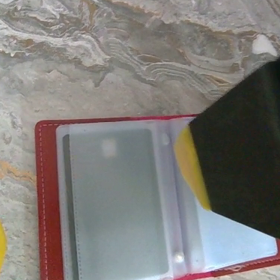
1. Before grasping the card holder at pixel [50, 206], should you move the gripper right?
no
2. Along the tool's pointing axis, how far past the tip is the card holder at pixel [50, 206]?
~6.4 centimeters
